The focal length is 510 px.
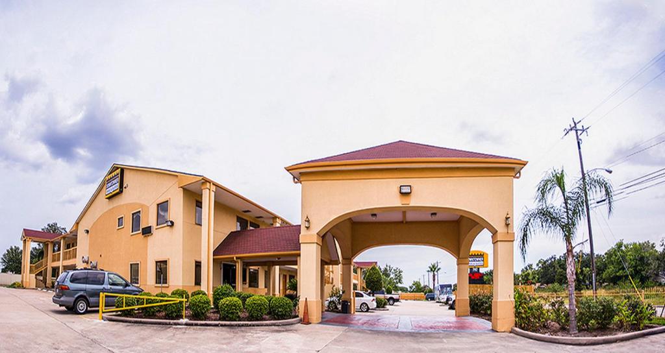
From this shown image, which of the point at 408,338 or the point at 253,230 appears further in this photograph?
the point at 253,230

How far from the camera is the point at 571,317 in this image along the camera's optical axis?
14.6 m

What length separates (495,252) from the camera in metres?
16.8

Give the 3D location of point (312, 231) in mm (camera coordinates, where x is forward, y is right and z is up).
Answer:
(17891, -711, -1909)

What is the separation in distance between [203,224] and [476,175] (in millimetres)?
11897

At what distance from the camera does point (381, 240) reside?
24.4 meters

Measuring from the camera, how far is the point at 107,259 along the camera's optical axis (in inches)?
1072

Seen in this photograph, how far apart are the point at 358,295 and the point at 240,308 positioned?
15.1 meters

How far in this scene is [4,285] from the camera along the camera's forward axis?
4750cm

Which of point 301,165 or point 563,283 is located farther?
point 563,283

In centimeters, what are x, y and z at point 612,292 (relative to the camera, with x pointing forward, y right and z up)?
(1888, 1028, -428)

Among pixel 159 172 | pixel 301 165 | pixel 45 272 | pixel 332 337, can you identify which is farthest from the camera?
pixel 45 272

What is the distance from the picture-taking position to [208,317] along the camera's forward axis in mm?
16812

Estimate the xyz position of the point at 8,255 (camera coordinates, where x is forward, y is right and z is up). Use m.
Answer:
(72.50, -45.72, -11.21)

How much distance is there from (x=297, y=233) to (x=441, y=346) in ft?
34.3

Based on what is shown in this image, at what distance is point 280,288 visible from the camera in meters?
35.4

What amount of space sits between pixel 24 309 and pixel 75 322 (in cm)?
424

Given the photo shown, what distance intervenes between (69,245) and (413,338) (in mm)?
31983

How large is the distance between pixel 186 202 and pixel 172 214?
803mm

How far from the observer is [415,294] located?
63.6m

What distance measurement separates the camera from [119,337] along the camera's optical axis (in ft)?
43.0

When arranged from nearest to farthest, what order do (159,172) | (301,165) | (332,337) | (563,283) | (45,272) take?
(332,337), (301,165), (159,172), (45,272), (563,283)

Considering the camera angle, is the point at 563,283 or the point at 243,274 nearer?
the point at 243,274
